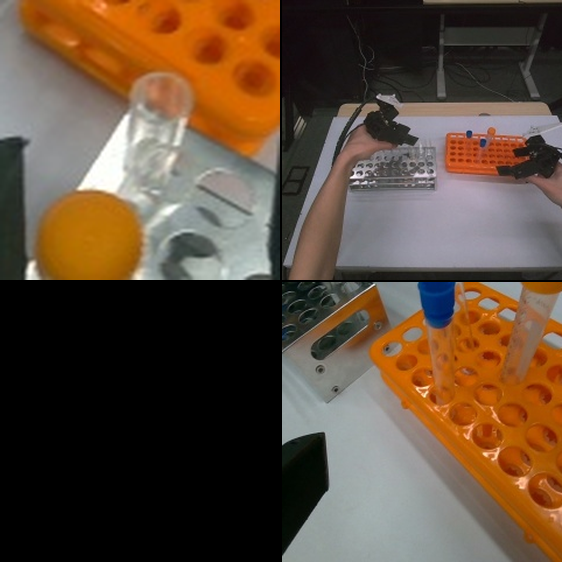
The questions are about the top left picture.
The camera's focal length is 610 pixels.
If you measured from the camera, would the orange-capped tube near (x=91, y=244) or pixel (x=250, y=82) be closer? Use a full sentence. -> Of the orange-capped tube near (x=91, y=244) and pixel (x=250, y=82), the shallower in depth is the orange-capped tube near (x=91, y=244).
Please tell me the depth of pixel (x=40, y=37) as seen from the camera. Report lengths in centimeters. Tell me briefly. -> The depth of pixel (x=40, y=37) is 27.3 cm.
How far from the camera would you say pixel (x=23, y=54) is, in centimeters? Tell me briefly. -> Looking through the camera, pixel (x=23, y=54) is about 28.2 cm away.
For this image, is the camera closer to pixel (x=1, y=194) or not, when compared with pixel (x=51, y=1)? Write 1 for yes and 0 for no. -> 1
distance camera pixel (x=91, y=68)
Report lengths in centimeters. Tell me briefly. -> The distance between the lens and pixel (x=91, y=68) is 26.4 cm.
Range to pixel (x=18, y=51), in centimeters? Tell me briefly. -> The distance between the lens and pixel (x=18, y=51) is 28.3 cm.
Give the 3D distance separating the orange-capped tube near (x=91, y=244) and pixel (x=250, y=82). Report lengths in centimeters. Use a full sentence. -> The vector from the orange-capped tube near (x=91, y=244) to pixel (x=250, y=82) has a length of 15.0 cm.
